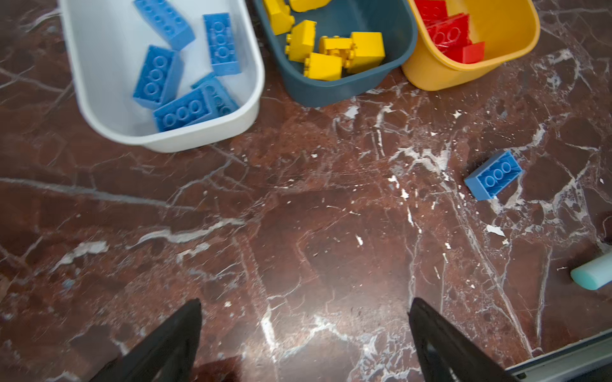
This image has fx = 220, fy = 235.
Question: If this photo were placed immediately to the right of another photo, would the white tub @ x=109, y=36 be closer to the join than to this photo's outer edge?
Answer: yes

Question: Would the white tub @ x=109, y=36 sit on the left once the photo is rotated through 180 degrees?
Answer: no

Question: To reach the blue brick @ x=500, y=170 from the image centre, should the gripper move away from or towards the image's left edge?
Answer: away from

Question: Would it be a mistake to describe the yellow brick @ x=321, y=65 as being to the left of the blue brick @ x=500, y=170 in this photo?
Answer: no

